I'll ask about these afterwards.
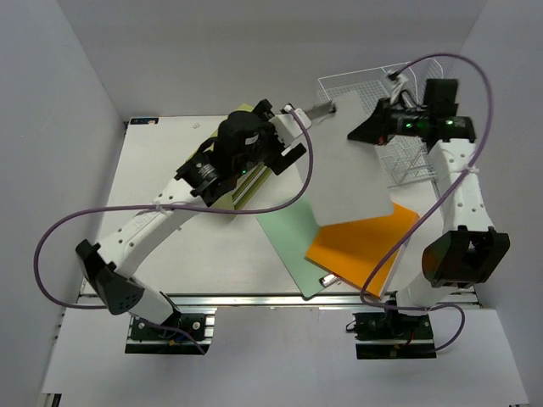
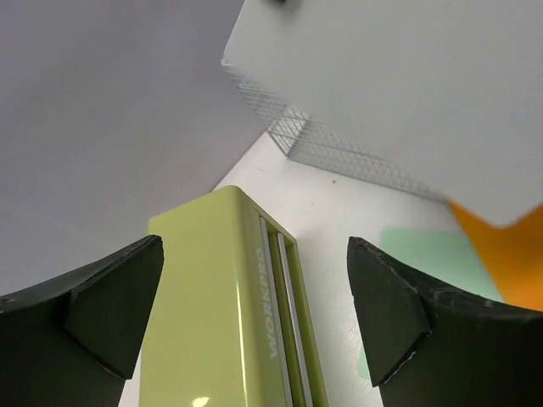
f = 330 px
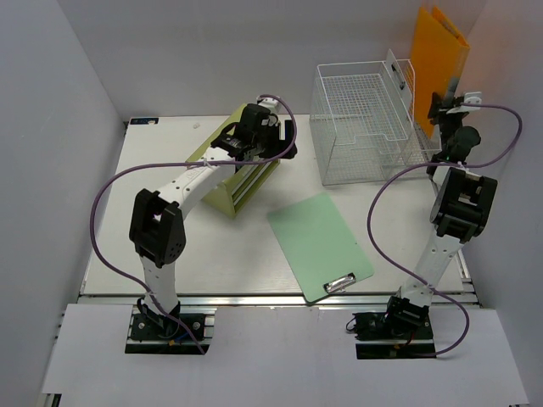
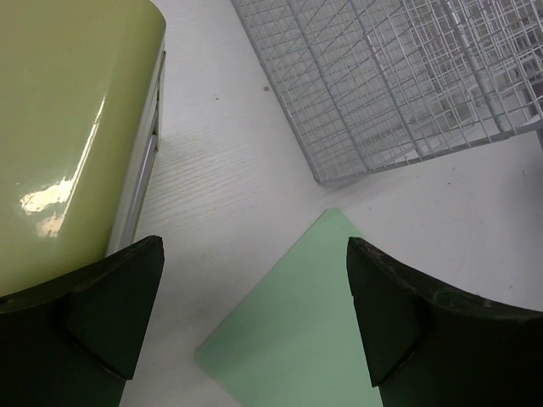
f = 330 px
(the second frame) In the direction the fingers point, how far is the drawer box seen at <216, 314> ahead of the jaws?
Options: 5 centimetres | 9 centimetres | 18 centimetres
5 centimetres
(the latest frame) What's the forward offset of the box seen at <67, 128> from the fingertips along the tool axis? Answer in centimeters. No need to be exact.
1 centimetre
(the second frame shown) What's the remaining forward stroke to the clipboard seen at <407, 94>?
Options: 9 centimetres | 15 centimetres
15 centimetres
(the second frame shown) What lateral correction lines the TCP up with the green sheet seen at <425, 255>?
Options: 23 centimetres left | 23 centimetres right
23 centimetres right
